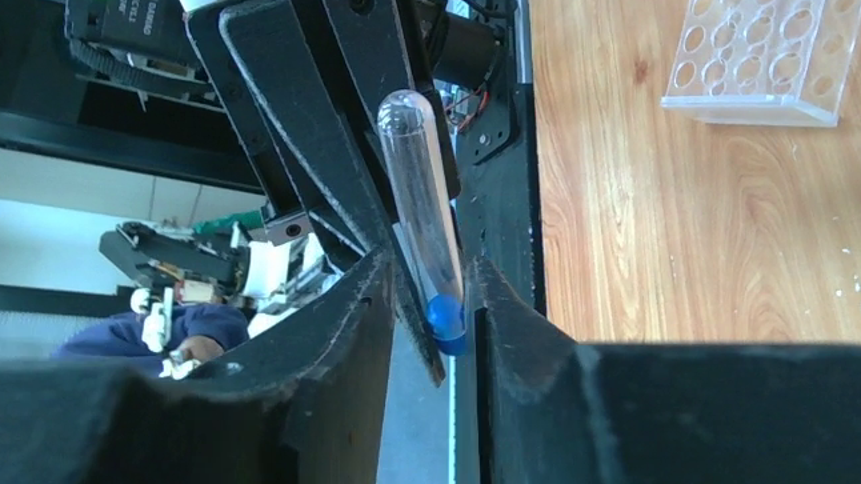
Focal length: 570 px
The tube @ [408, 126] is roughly 12 mm across.
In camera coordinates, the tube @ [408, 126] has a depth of 120 mm.
